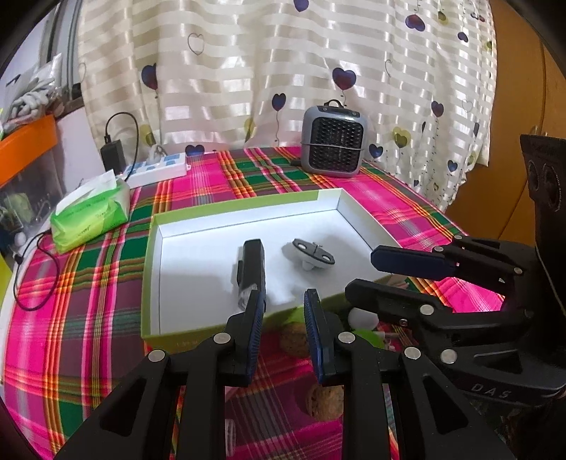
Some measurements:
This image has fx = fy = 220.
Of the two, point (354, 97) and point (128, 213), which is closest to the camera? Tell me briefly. Should be point (128, 213).
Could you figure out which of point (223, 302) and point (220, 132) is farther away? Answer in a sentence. It would be point (220, 132).
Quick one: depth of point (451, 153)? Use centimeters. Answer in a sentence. I'd estimate 61.3 cm.
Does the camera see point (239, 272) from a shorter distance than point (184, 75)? yes
